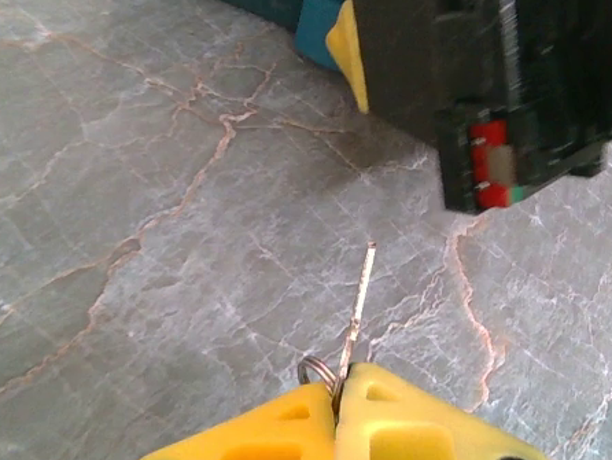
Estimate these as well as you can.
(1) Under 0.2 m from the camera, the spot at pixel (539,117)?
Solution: yes
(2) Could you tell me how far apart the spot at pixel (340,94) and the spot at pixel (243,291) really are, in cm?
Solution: Roughly 9.3 cm.
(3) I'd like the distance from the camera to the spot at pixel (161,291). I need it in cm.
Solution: That's 15.8 cm.
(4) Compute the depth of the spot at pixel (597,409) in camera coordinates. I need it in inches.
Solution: Roughly 7.5 in from the viewpoint.
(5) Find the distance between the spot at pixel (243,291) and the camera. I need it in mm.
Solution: Looks like 166 mm.
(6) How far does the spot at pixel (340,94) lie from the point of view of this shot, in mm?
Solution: I'd estimate 213 mm.
